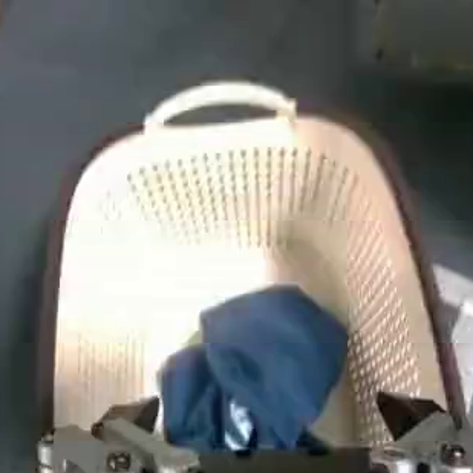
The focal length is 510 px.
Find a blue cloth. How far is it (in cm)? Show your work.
Location: (247, 384)
Opposite edges: (164, 371), (341, 365)
Size in pixels = sqrt((341 - 164)^2 + (371 - 365)^2) = 177 px
Actual size ≈ 19.3 cm
Distance = focal length * actual size / size in pixels = 510 * 19.3 / 177 = 55.6 cm
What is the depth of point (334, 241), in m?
0.548
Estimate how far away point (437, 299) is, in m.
0.381
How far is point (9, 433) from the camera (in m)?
0.582
